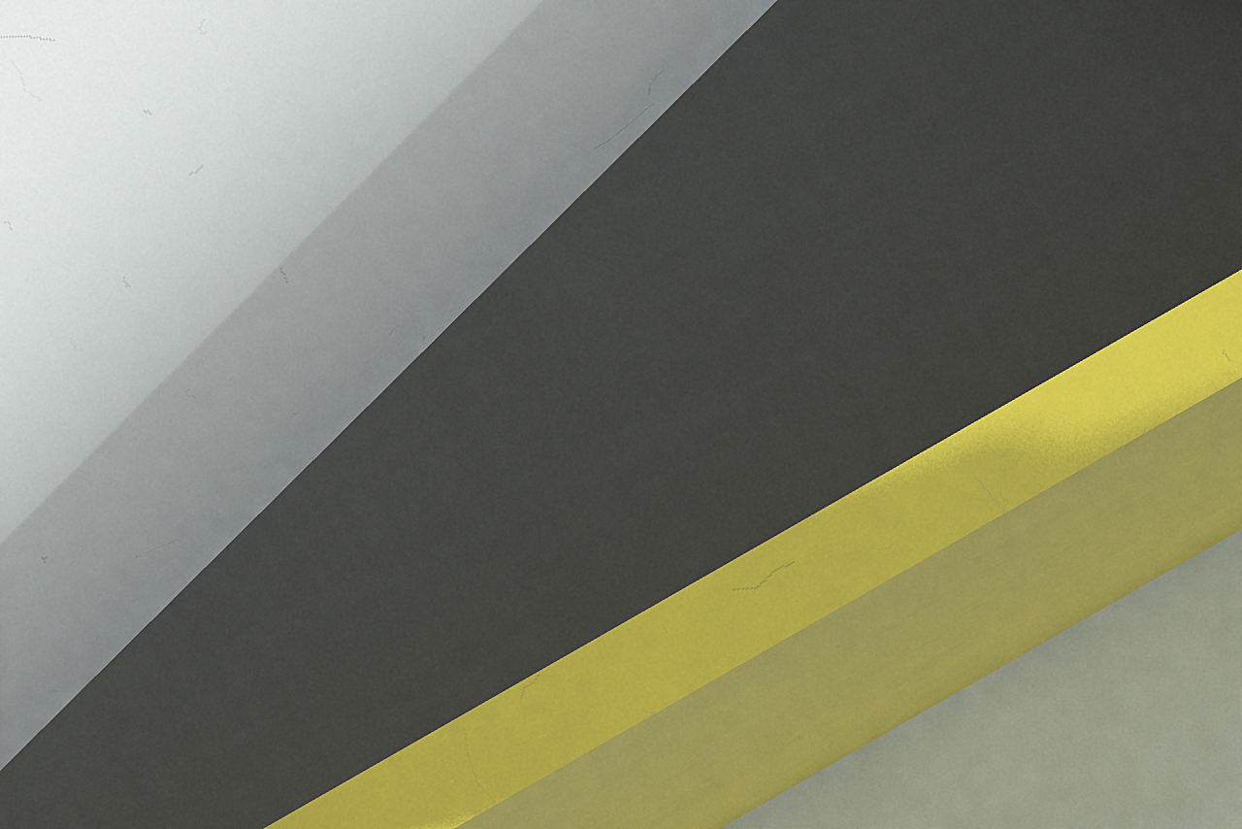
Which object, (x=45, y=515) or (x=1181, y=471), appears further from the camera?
(x=1181, y=471)

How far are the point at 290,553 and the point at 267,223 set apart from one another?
0.49 metres

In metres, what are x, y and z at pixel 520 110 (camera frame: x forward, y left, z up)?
(0.520, 0.013, 0.038)

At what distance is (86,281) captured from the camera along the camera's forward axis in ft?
1.69

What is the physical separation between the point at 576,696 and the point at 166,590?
13.06 inches

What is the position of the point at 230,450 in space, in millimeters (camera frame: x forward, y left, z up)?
(532, 50, -5)

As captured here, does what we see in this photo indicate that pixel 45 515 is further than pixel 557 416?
No

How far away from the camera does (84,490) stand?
20.67 inches

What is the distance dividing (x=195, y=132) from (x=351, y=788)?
1.255 ft

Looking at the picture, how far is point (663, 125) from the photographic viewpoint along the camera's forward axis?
3.330 ft

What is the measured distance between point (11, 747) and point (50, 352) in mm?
66

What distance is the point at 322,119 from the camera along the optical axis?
1.680ft

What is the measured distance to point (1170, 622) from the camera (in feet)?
5.29

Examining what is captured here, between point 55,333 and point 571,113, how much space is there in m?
0.07

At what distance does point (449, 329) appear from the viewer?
3.315 feet

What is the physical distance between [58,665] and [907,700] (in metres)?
0.92

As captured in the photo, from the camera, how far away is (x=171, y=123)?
511 millimetres

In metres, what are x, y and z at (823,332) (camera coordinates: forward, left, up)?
(1.007, -0.049, 0.020)

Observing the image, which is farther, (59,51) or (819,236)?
(819,236)

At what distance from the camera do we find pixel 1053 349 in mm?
1004

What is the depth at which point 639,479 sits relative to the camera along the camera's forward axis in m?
1.00
